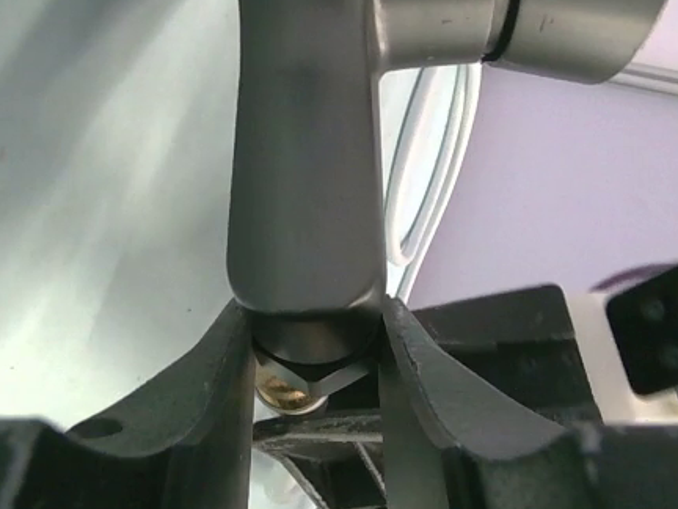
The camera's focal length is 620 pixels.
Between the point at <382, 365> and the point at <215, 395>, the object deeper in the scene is the point at <382, 365>.
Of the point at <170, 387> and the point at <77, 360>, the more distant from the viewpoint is the point at <77, 360>.
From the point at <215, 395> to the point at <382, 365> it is 0.04 m.
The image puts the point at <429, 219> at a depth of 0.70 m.
